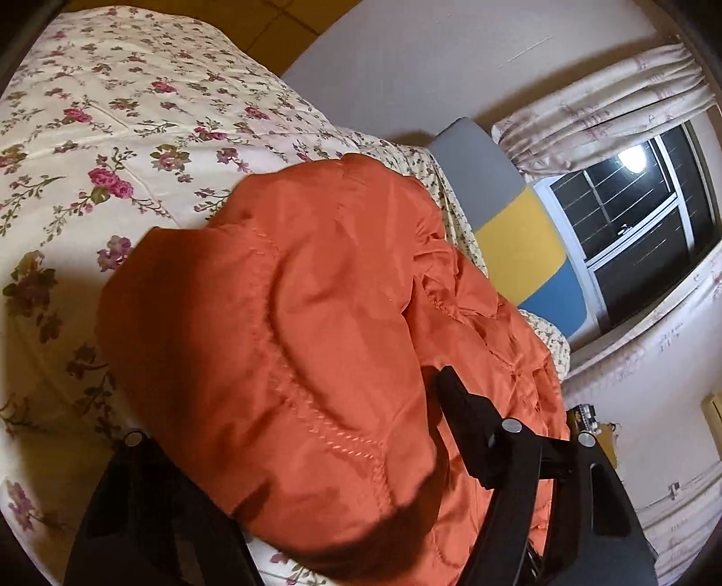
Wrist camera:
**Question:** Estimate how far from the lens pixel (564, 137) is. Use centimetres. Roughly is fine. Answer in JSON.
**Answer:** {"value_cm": 82}

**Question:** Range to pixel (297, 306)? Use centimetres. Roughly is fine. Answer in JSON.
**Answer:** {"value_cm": 8}

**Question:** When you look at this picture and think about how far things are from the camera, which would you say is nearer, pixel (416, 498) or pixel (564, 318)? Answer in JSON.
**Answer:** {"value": "pixel (416, 498)"}

